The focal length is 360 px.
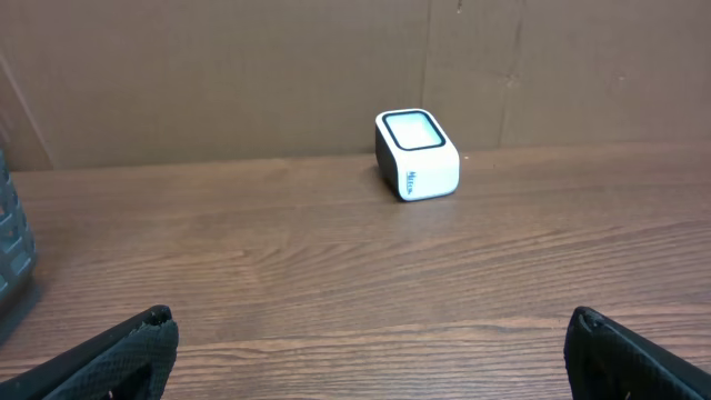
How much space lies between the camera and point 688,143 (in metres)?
0.635

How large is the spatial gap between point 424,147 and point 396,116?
0.246ft

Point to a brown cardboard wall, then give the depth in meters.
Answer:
(223, 67), 0.549 meters

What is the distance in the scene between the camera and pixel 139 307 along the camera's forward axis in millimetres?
323

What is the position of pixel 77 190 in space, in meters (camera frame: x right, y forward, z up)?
(-0.412, 0.525, 0.015)

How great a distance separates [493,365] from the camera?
0.879 feet

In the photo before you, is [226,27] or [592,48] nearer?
[226,27]

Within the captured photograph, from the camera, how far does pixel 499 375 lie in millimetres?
261

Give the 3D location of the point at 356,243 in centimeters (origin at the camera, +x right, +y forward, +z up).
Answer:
(-0.1, 40.1, -4.8)

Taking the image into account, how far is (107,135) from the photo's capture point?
58.9 cm

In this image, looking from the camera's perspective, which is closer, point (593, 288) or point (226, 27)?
point (593, 288)

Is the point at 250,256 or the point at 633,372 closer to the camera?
the point at 633,372

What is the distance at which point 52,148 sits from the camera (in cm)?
59.3

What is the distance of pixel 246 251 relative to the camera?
392 mm

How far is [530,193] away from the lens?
1.614 feet

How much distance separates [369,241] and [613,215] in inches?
12.07

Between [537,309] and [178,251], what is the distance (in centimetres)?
36.5

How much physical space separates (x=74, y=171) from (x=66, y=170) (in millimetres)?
20
